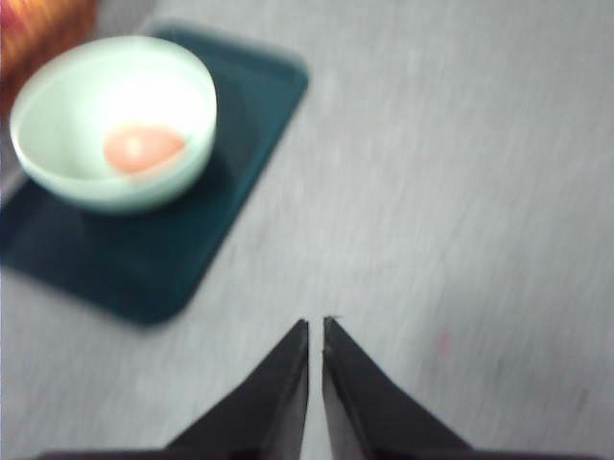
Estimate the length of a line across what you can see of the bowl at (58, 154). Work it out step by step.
Real size ≈ 13.3 cm
Edge pixels: (9, 124), (216, 124)
Size in pixels = 216 - 9 = 207 px
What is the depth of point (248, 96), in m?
0.396
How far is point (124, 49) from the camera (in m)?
0.330
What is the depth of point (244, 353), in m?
0.283
